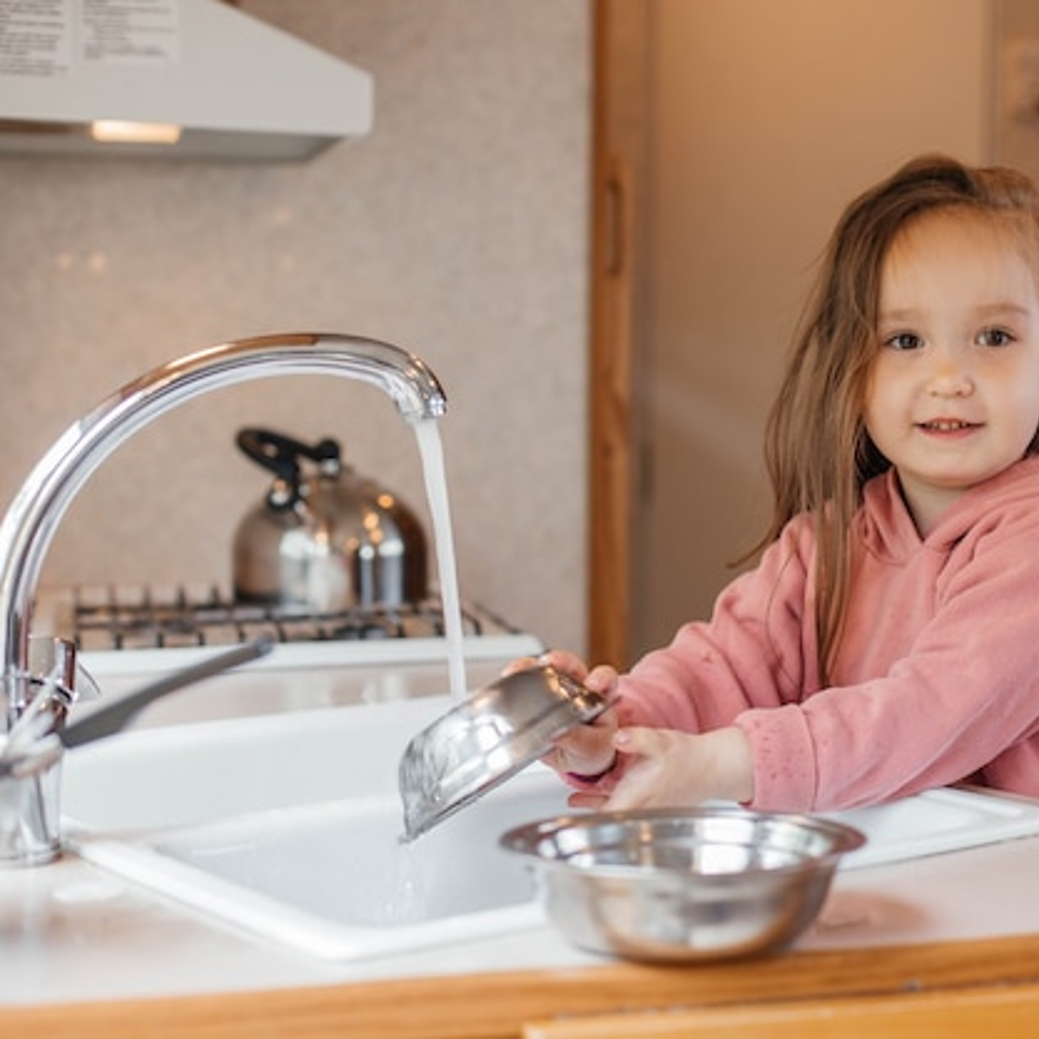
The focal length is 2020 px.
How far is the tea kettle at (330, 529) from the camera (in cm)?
214.6
